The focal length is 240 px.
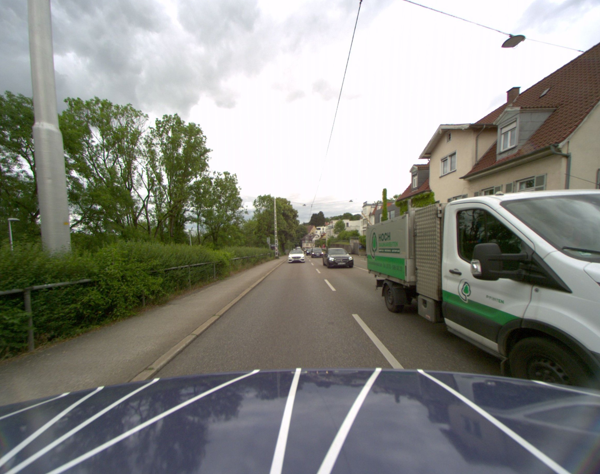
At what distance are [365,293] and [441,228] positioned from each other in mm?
5193

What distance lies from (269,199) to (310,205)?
21.4m

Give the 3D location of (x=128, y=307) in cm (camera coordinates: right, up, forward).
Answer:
(-383, -158, 517)

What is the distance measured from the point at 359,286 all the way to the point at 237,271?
25.1 feet

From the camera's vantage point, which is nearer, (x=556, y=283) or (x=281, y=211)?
(x=556, y=283)

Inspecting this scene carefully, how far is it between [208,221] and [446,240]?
40679 millimetres

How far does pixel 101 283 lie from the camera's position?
459cm

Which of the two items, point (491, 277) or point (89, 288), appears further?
point (89, 288)

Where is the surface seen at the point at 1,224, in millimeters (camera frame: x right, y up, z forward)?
(-26250, 1054, 20728)

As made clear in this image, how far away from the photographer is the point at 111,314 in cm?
494

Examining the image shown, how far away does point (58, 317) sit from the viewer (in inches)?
151

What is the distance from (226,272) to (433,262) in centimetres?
1028

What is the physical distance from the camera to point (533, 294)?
2297 millimetres

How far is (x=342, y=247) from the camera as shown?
2653 inches

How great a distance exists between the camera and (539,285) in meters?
2.39

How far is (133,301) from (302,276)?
9377 mm

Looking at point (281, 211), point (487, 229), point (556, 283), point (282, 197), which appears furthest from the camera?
point (282, 197)

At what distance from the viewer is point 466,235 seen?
10.9ft

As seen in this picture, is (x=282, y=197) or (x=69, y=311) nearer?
(x=69, y=311)

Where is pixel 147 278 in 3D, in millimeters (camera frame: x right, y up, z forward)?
(-3946, -1085, 6033)

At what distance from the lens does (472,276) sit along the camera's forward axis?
282 cm

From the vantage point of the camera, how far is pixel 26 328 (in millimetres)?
3306

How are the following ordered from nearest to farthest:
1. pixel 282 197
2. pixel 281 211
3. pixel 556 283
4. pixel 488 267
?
pixel 556 283, pixel 488 267, pixel 281 211, pixel 282 197
